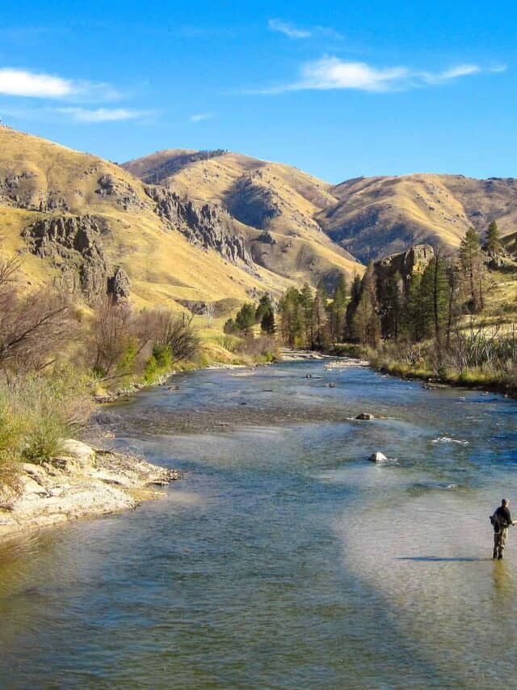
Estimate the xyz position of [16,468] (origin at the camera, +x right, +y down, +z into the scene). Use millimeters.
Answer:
(-6619, 3381, 17906)

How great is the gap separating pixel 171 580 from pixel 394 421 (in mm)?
24995

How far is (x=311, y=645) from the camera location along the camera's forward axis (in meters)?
11.5

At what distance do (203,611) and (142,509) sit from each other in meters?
7.14

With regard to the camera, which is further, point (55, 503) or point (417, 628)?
point (55, 503)

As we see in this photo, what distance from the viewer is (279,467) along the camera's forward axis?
25.7 m

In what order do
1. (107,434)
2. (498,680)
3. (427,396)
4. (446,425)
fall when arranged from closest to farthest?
(498,680) < (107,434) < (446,425) < (427,396)

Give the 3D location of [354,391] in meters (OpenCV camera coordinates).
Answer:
(7.98, 3.84, 54.59)

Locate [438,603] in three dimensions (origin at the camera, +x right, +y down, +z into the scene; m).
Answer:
(3.64, 5.24, 13.27)

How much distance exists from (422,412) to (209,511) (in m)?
24.4

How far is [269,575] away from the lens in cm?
1463

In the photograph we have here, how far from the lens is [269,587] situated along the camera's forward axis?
45.9ft

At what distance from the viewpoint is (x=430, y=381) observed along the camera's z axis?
204ft

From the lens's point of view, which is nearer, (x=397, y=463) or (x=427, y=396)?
(x=397, y=463)

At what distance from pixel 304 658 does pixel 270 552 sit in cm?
517

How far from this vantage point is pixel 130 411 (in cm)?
4053

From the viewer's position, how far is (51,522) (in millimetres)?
17641

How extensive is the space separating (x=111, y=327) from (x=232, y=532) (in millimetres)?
35320

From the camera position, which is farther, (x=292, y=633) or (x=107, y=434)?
(x=107, y=434)

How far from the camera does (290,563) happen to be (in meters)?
15.4

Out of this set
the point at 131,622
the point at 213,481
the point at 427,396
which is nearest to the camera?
the point at 131,622

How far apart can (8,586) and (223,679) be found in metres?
5.69

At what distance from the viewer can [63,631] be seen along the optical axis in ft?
38.7
